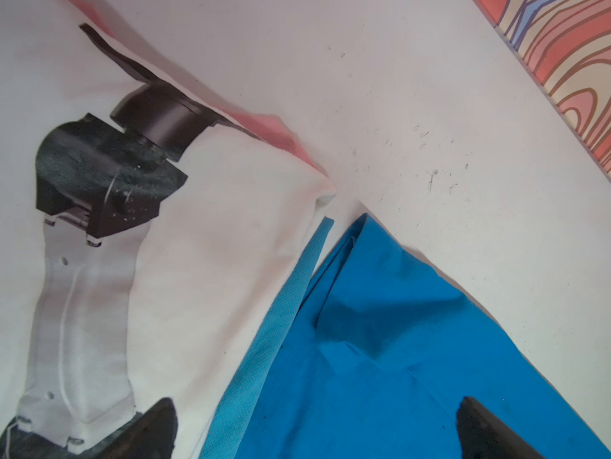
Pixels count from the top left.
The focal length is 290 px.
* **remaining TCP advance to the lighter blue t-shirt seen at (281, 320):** 3.5 in.
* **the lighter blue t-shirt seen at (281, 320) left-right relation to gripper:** Left.
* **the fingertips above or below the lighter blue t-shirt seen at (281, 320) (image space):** Below.
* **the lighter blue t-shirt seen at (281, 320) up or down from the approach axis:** Down.
